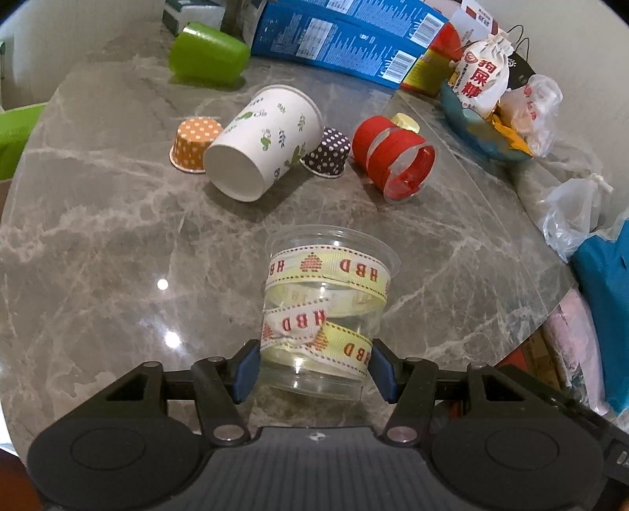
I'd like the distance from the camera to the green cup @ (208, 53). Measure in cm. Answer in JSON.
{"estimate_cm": 24.8}
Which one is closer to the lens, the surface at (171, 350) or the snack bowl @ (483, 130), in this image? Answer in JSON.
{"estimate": "surface at (171, 350)"}
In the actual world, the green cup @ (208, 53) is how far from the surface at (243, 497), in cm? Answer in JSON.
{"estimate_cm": 37.9}
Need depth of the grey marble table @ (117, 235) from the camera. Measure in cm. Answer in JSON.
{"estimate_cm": 16.9}
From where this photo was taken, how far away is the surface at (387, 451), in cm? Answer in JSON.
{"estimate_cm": 5.3}
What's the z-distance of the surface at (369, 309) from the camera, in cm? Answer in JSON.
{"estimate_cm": 13.3}
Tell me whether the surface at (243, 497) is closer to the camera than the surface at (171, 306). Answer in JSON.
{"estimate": true}
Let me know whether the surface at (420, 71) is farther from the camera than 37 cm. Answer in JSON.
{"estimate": true}
